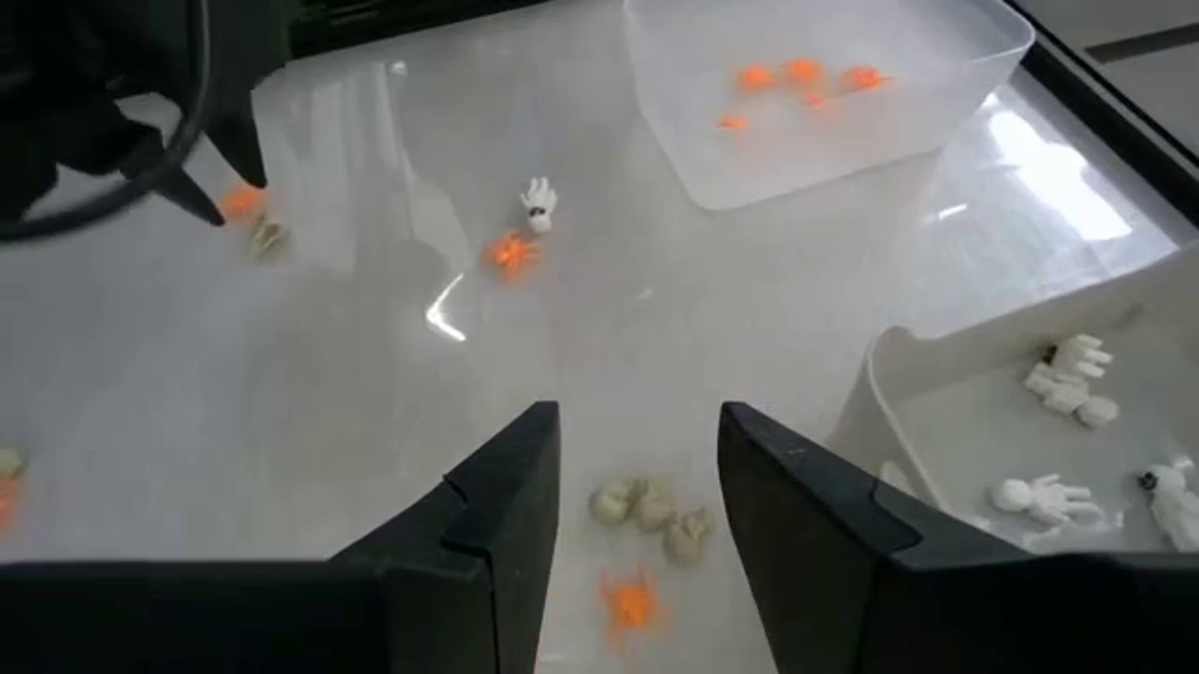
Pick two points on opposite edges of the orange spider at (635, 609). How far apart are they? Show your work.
True size ≈ 1.9 cm
Opposite edges: (610, 615), (657, 605)
Size in pixels = √((657 - 610)² + (615 - 605)²) = 48 px
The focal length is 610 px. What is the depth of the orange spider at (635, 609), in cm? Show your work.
Distance = focal length · true size / size in pixels = 610 · 1.9 / 48 = 24.1 cm
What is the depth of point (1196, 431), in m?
0.26
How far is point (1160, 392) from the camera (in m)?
0.27
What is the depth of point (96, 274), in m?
0.34
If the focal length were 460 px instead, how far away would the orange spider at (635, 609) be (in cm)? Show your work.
Distance = focal length · true size / size in pixels = 460 · 1.9 / 48 = 18.2 cm
